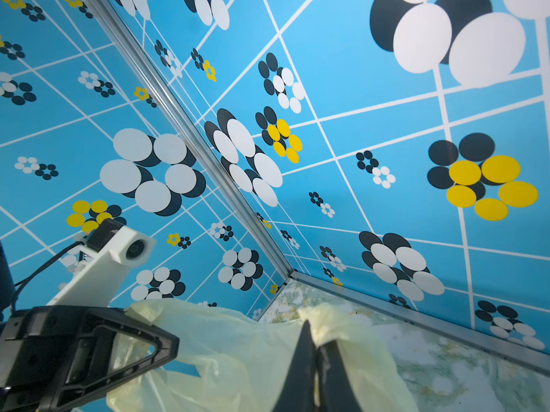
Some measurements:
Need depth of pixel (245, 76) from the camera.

16.6in

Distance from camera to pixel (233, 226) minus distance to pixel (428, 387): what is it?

17.4in

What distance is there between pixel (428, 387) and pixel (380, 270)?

7.8in

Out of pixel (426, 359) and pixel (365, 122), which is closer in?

pixel (365, 122)

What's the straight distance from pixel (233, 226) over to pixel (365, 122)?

22.3in

